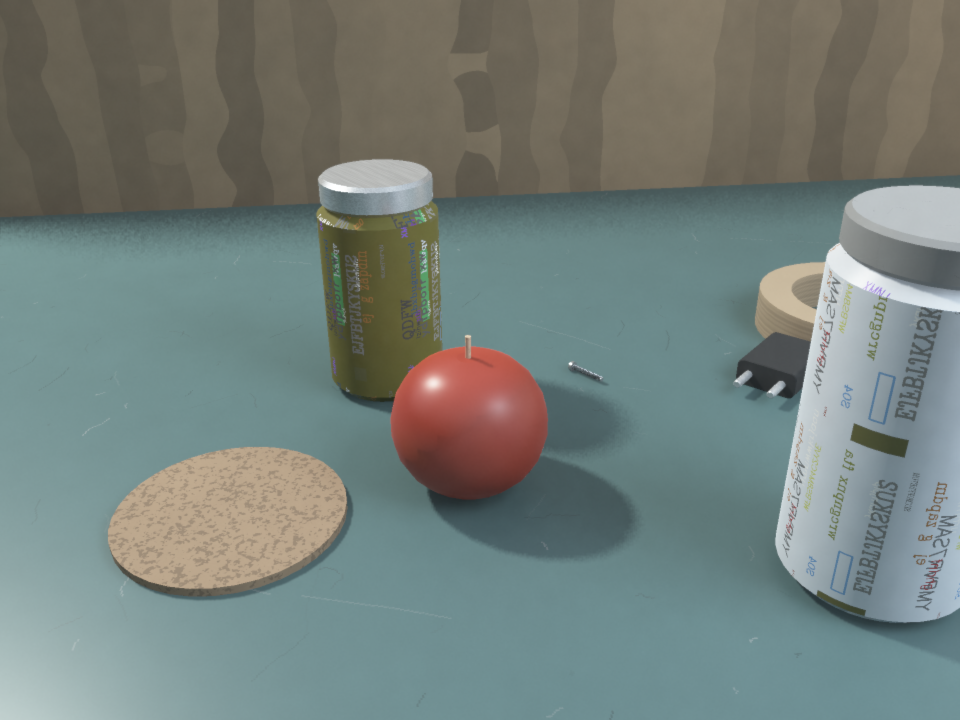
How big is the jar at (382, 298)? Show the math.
Actual size ≈ 12.7 cm
Opposite edges: (373, 160), (390, 401)
Apparent size = √((390 − 373)² + (401 − 160)²) = 242 px
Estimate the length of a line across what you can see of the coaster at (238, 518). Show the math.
Actual size ≈ 10.0 cm
Opposite edges: (111, 550), (345, 492)
Apparent size = √((345 − 111)² + (550 − 492)²) = 241 px
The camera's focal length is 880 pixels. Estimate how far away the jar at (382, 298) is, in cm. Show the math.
Depth = focal length × actual size / apparent size = 880 × 12.7 / 242 = 46.2 cm
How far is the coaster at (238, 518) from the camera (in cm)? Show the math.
Depth = focal length × actual size / apparent size = 880 × 10.0 / 241 = 36.5 cm
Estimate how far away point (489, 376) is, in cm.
37.5
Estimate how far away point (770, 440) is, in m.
0.445
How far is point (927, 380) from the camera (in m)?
0.281
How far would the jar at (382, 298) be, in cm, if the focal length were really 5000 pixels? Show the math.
Depth = focal length × actual size / apparent size = 5000 × 12.7 / 242 = 262.4 cm
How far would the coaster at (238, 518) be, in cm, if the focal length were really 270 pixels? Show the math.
Depth = focal length × actual size / apparent size = 270 × 10.0 / 241 = 11.2 cm
